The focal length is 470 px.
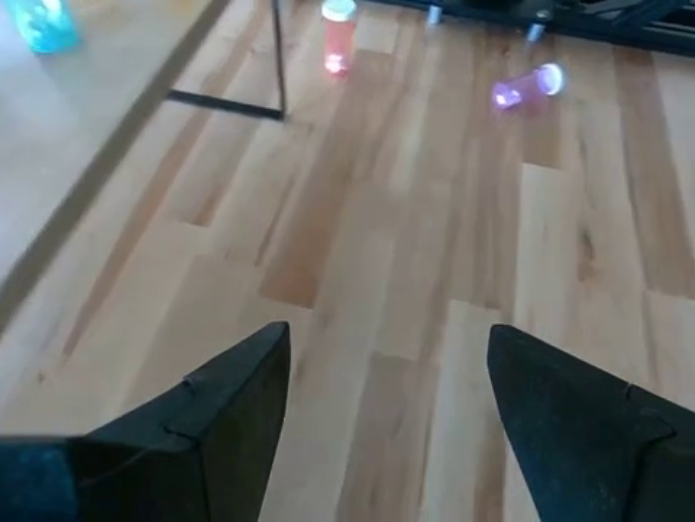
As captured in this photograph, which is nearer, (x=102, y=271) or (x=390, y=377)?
(x=390, y=377)

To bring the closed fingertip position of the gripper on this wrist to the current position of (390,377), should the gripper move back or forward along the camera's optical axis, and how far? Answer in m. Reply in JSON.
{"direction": "forward", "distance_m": 0.179}

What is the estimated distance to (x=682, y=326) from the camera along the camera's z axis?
0.311m

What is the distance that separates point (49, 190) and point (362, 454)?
0.201m

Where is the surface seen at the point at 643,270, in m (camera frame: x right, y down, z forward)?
(0.216, 0.007, 0.335)

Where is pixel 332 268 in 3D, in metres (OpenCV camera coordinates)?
(-0.010, 0.006, 0.328)

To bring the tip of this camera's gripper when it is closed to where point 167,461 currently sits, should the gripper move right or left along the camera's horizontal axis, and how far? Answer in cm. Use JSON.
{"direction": "left", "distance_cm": 3.1}

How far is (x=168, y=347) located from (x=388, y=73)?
317 mm

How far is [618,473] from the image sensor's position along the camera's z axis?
0.063 meters

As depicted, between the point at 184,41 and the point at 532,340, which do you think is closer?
the point at 532,340

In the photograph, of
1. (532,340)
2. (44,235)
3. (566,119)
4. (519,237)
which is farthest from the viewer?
(566,119)

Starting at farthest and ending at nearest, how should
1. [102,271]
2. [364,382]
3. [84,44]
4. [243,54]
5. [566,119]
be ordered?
1. [243,54]
2. [566,119]
3. [102,271]
4. [364,382]
5. [84,44]

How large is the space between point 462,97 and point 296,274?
0.238 metres

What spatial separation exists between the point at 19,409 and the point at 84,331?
5.4cm

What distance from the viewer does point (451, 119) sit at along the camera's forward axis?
0.415 meters

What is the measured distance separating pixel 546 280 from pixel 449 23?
0.314 m

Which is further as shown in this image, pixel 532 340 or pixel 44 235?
pixel 44 235

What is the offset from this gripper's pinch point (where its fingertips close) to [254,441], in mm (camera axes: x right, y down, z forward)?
(-28, 10, -31)

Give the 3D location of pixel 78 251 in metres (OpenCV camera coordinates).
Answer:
(-0.188, -0.007, 0.330)

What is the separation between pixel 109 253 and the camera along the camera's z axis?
12.99 inches

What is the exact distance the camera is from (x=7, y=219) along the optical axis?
163 millimetres

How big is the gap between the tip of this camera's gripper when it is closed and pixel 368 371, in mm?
187

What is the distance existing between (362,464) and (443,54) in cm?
38.9

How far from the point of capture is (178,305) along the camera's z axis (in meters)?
0.310

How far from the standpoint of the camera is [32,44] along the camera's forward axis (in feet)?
0.685

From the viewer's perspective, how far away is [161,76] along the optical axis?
0.209 metres

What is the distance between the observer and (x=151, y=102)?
0.205 meters
